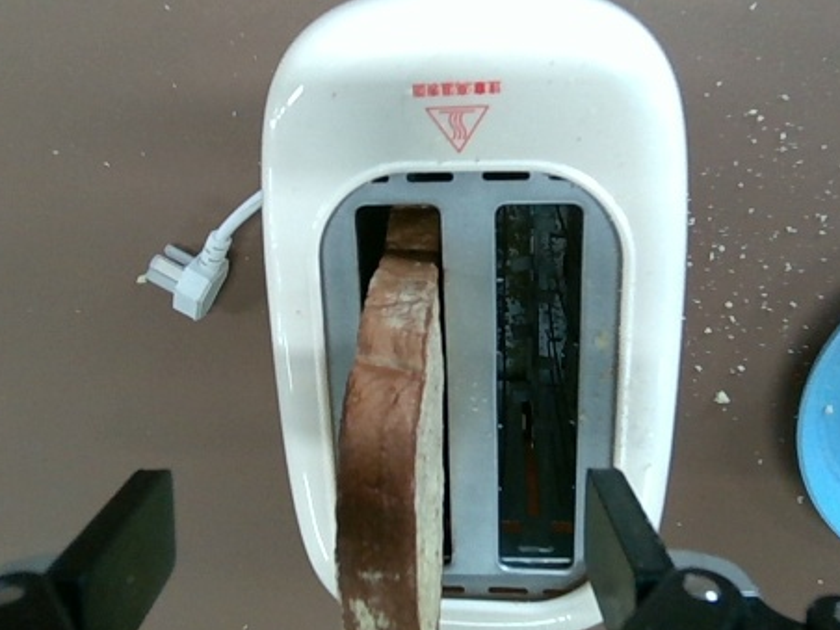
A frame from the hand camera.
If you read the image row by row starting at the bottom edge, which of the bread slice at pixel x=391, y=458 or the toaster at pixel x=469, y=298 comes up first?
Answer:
The bread slice.
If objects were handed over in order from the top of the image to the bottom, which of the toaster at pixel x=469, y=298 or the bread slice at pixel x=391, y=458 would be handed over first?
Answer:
The toaster.
